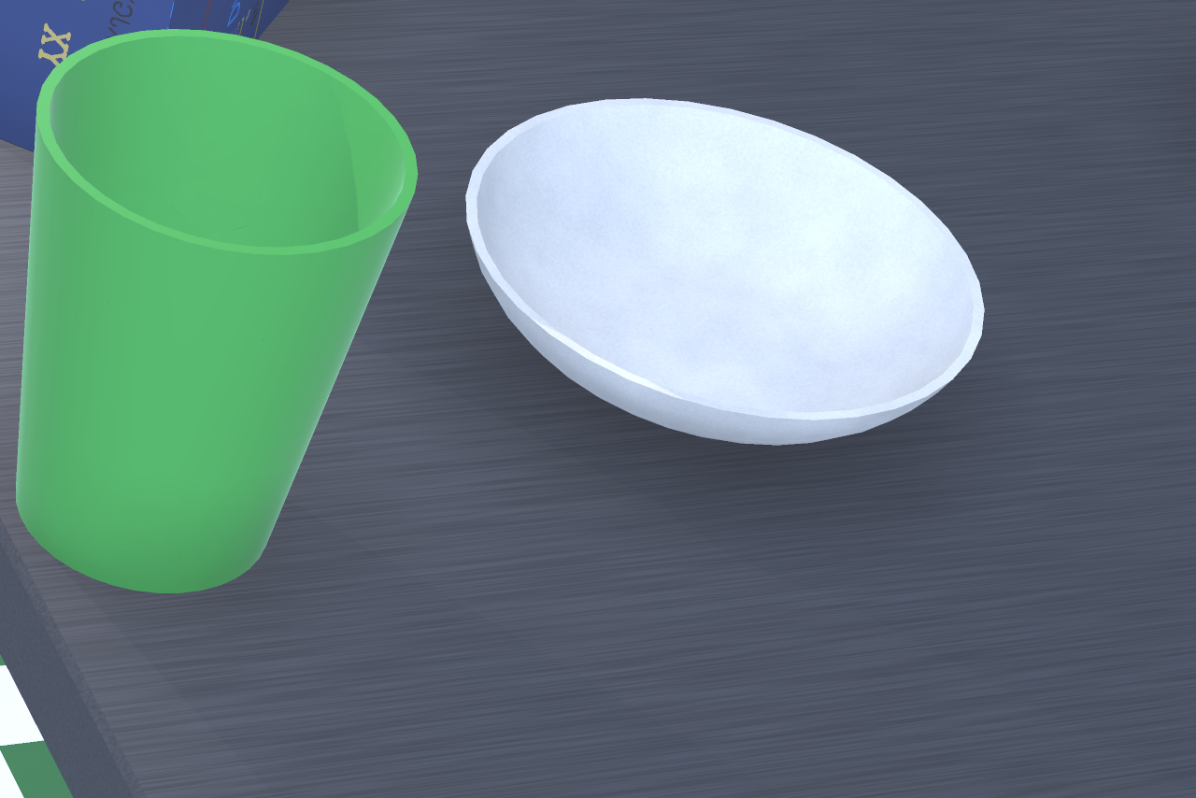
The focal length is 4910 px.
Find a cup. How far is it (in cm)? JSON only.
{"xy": [179, 325], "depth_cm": 114.1}
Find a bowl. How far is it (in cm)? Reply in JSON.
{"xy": [721, 270], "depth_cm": 136.5}
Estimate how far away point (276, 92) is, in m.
1.20
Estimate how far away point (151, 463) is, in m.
1.17
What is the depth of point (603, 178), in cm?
136.4
